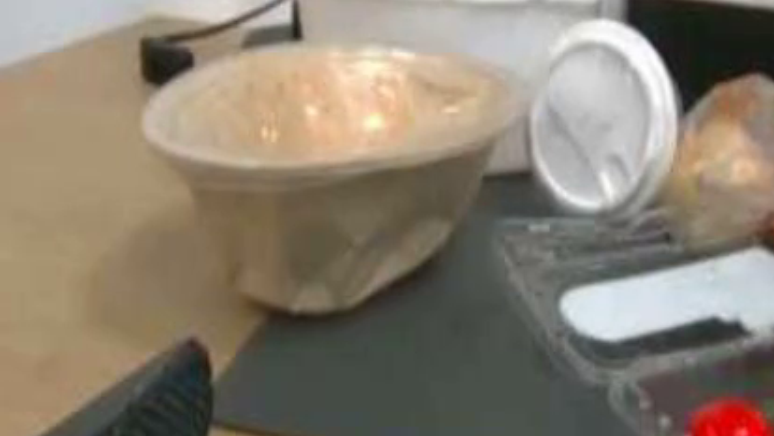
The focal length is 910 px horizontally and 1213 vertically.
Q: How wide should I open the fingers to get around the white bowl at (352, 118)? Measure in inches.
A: 4.6 in.
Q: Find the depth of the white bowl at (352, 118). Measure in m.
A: 0.465 m.
